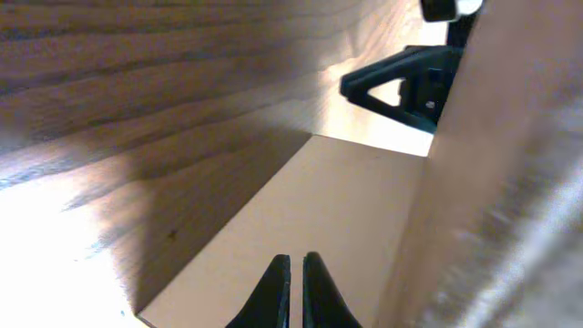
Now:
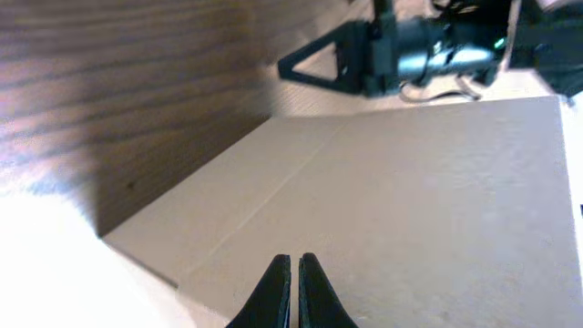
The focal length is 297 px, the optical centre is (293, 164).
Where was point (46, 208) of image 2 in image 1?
[62, 288]
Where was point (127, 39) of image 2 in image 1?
[201, 24]
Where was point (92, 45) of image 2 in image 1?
[160, 27]
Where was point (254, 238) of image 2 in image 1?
out of view
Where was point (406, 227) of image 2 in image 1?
out of view
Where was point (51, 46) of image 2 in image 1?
[106, 22]
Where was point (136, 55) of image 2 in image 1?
[207, 49]
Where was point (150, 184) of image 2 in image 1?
[193, 229]
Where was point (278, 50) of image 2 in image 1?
[328, 57]
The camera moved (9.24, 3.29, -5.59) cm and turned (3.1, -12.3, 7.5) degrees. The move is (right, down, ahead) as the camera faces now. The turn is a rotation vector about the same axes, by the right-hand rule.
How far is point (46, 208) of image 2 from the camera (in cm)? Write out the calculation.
Match in image 1: (62, 288)
Lens distortion: small
With the camera's turn undone = (62, 288) rotated by (-3.1, 12.3, -7.5) degrees = (163, 313)
Shift in x = 163 - 46 = 117 px
Pixels from centre = 163 - 293 = -130 px
Depth = (focal length * move right - pixels from centre * move ahead) / shift = (297 * 9.24 - (-130) * (-5.59)) / 117 = (2744.28 - 726.7) / 117 = 2017.58 / 117 = 17.2 cm
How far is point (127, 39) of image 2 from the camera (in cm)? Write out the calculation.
Match in image 1: (201, 24)
Lens distortion: small
With the camera's turn undone = (201, 24) rotated by (-3.1, 12.3, -7.5) degrees = (254, 57)
Shift in x = 254 - 127 = 127 px
Pixels from centre = 254 - 293 = -39 px
Depth = (focal length * move right - pixels from centre * move ahead) / shift = (297 * 9.24 - (-39) * (-5.59)) / 127 = (2744.28 - 218.01) / 127 = 2526.27 / 127 = 19.9 cm
